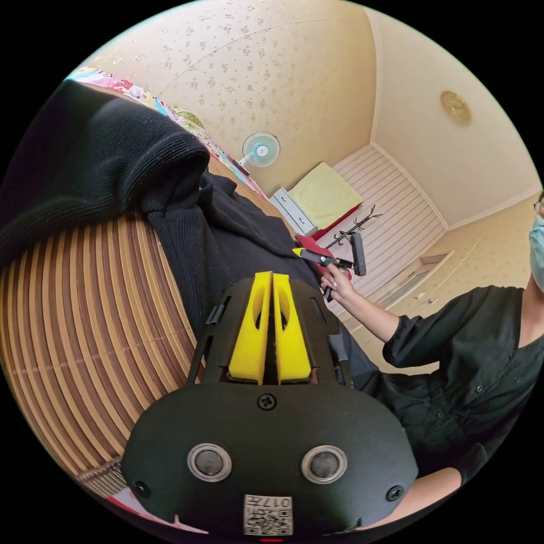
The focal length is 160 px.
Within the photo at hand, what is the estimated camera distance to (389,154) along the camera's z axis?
2.610 metres

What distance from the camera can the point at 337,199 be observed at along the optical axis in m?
2.856

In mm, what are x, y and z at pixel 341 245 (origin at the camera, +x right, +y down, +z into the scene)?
(1418, -686, 3210)

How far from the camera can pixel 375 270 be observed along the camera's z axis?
307.9cm

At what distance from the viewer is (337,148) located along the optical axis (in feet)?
8.686

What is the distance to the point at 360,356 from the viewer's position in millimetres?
547

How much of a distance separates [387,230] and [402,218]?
0.522 meters

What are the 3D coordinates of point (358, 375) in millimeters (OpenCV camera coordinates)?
(301, 353, 468)

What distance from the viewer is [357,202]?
9.022 ft

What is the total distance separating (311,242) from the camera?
1.050 metres

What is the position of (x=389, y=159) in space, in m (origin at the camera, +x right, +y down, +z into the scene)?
(2.830, -2.934, 2.688)

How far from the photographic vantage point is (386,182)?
2812 mm

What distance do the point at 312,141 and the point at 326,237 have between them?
198.3 cm

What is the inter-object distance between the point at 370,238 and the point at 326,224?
1.083 m

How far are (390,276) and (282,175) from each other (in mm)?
3105

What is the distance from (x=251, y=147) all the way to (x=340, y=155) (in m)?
2.602

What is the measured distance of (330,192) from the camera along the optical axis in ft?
9.468

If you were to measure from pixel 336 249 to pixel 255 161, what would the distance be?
236.0cm
